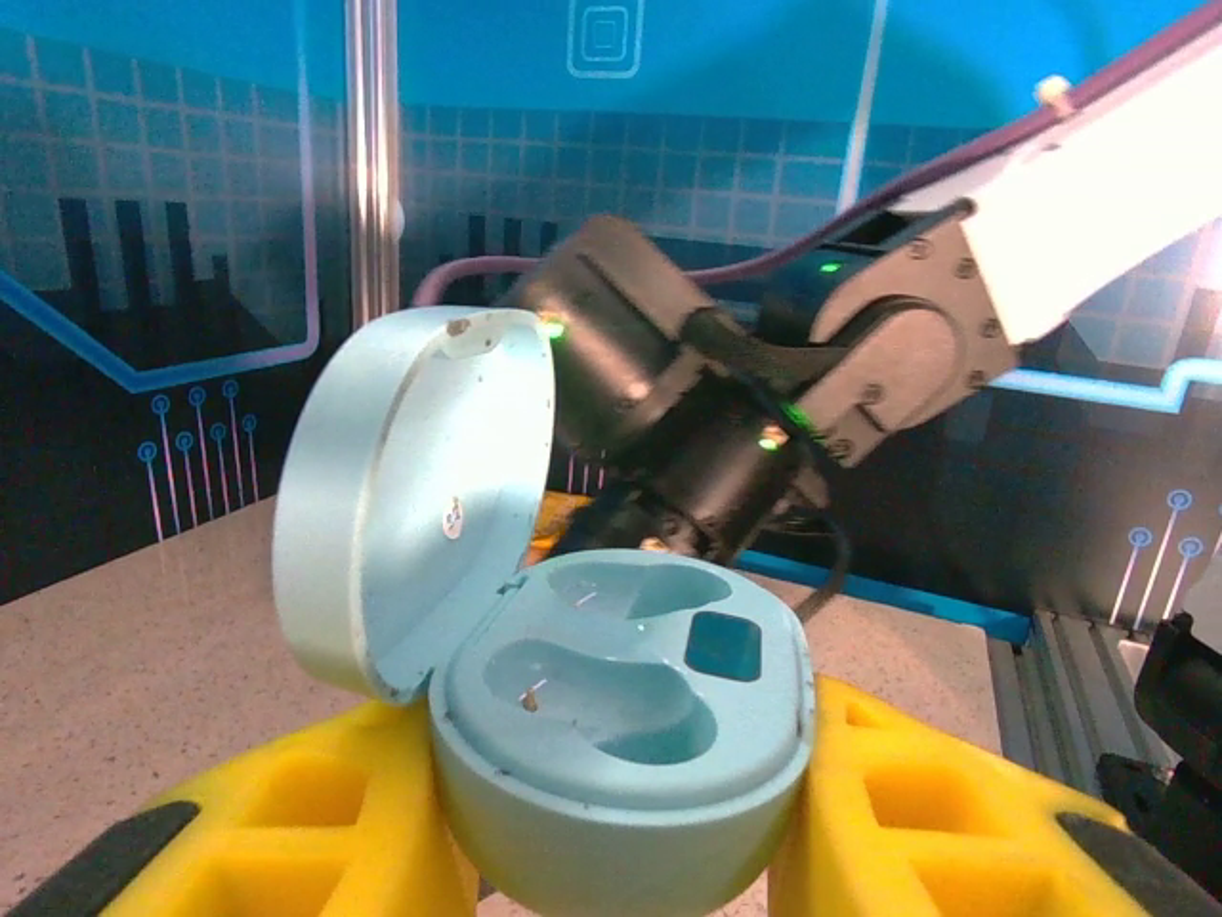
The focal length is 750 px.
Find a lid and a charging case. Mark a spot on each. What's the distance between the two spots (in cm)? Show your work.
Lid: at (413, 482), depth ≈ 8.6 cm
Charging case: at (621, 696), depth ≈ 7.8 cm
Difference in the image plane ≈ 3.3 cm
Depth difference = 8.6 - 7.8 = 0.8 cm
Distance = √(difference in the image plane² + depth difference²) = √(3.3² + 0.8²) = 3.4 cm
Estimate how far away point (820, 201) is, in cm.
65.9
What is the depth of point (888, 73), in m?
0.613
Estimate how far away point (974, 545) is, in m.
0.684
